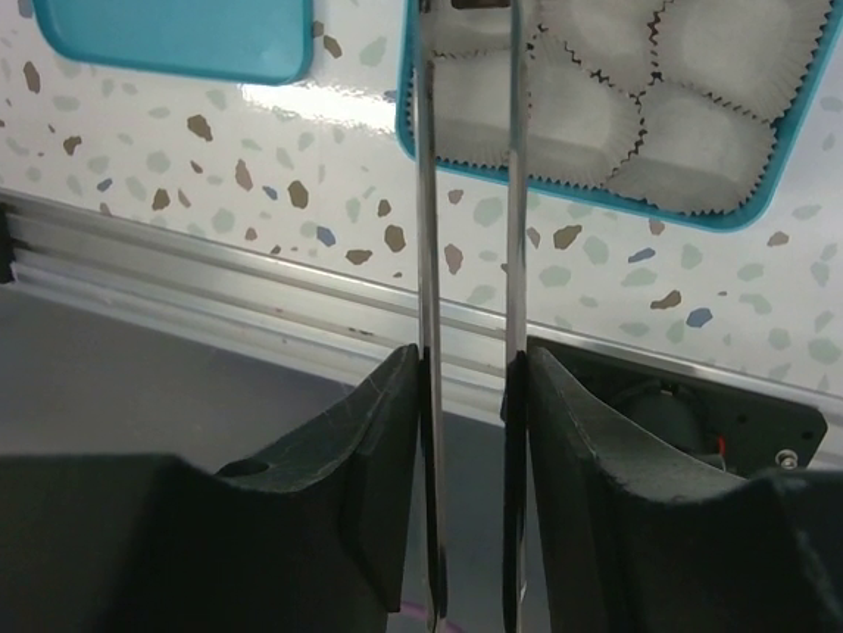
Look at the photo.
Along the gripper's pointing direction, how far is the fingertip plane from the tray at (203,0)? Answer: 0.264 m
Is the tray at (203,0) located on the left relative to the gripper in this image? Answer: Yes
